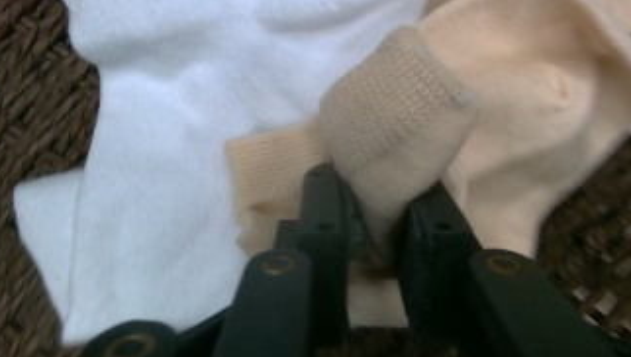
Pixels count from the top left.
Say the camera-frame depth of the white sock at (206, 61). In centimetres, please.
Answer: about 11.0 centimetres
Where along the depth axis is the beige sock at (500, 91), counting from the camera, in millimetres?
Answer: about 109 millimetres
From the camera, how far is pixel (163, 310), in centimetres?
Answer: about 12.0 centimetres
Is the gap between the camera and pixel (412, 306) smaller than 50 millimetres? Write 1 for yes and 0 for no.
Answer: 0
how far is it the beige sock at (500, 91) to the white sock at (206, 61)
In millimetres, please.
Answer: about 77 millimetres
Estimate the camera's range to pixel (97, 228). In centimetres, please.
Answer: about 11.5 centimetres
